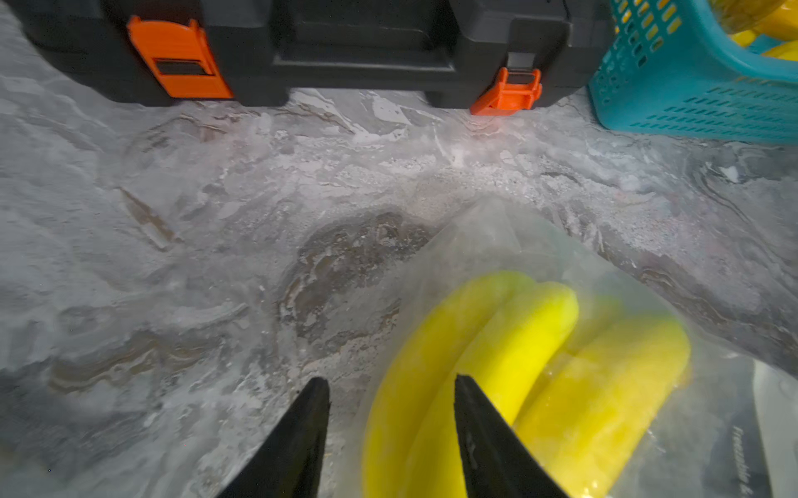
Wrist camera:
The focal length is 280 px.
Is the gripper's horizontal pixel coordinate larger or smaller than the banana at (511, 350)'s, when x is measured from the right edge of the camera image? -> larger
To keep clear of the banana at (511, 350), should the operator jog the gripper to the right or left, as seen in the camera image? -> left
